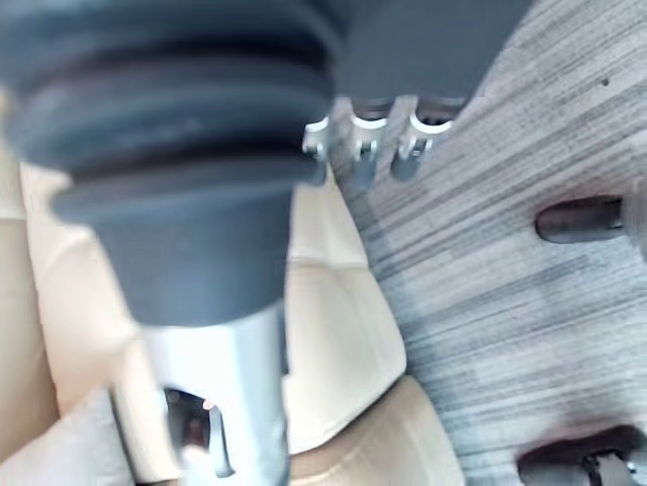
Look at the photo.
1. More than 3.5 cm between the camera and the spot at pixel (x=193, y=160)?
yes
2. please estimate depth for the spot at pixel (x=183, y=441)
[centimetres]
6.8
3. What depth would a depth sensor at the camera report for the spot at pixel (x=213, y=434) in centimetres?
6.9
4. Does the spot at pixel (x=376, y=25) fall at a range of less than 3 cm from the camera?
no
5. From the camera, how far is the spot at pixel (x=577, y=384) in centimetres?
50.5
